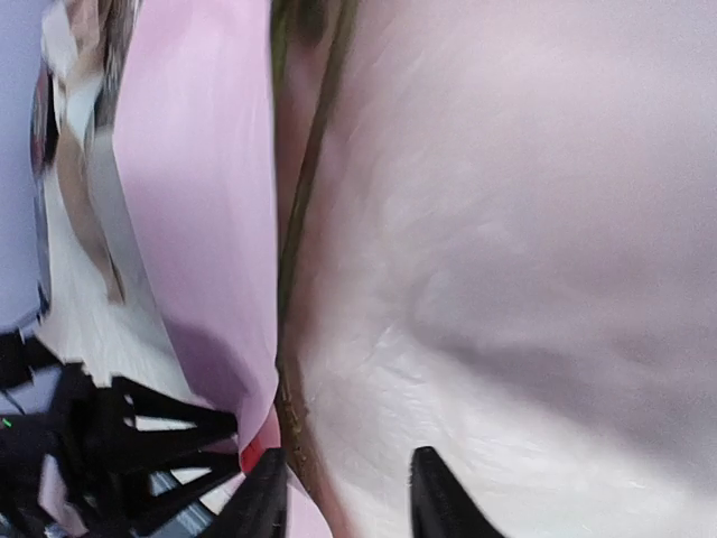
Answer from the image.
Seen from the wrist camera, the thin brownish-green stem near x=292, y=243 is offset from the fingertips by 24 millimeters to the left.
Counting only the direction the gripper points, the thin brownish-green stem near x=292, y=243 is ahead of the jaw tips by 85 millimeters.
